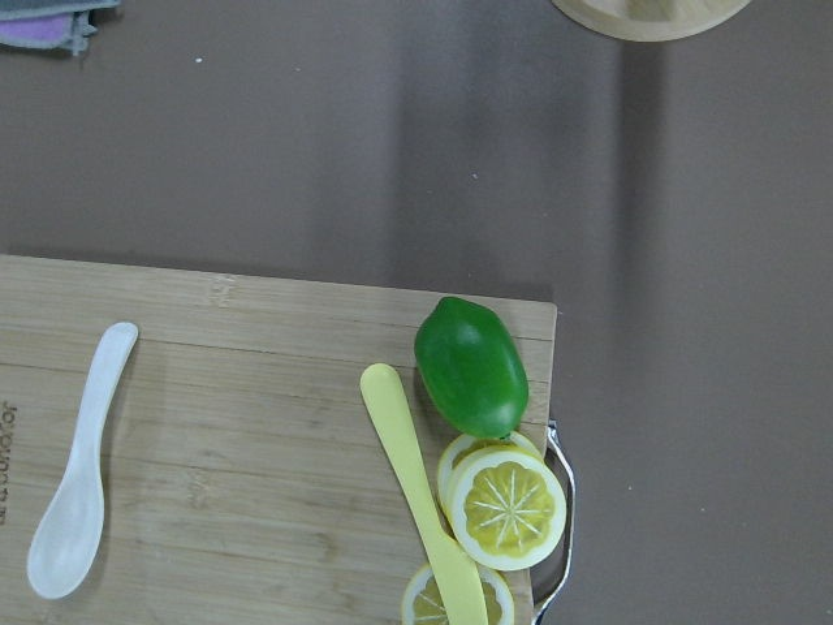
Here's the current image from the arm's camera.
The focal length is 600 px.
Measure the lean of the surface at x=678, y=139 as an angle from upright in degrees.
90 deg
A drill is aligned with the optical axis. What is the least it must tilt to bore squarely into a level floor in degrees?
6 deg
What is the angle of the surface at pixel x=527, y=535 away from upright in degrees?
88 deg
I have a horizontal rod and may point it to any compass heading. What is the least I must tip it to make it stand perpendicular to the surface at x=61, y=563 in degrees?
74 deg
